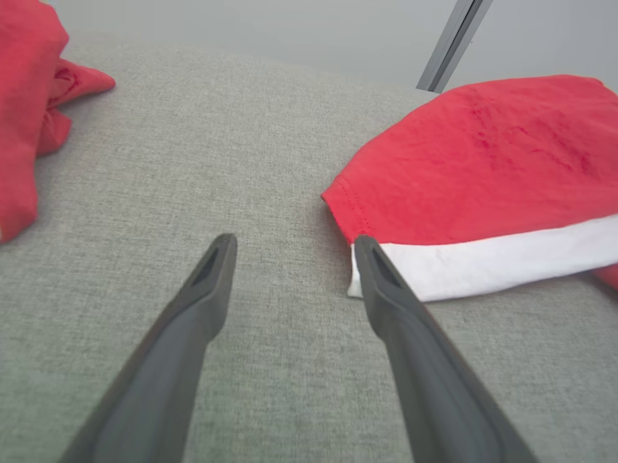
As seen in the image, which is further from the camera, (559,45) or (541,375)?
(559,45)

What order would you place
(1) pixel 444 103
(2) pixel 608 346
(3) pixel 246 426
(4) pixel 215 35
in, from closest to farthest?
(3) pixel 246 426, (2) pixel 608 346, (1) pixel 444 103, (4) pixel 215 35

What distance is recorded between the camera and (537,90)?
23.1 centimetres

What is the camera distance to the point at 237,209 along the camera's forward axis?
0.169 metres

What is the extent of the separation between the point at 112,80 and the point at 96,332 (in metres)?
0.190

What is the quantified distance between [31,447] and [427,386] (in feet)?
0.405

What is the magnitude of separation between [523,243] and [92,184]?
239 mm

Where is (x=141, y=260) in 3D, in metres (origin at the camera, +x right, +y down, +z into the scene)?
(-0.075, 0.013, 0.140)

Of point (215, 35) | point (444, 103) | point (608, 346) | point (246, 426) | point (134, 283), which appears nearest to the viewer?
point (246, 426)

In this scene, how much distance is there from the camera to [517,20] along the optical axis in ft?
1.881

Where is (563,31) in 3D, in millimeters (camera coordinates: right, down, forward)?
(495, -390, 582)

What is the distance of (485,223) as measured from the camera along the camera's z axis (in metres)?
0.185

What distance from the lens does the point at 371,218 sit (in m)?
0.173

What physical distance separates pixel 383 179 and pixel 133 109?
0.571 ft

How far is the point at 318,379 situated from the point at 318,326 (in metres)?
0.021

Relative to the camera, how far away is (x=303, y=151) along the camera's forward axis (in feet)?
0.702

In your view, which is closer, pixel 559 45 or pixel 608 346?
pixel 608 346

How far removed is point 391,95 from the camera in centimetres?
31.3

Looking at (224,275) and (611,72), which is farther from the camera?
(611,72)

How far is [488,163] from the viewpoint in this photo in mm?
207

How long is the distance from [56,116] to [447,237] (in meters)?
0.235

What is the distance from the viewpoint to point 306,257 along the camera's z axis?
15.9cm

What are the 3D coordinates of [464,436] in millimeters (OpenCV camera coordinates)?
(26, 35, 53)
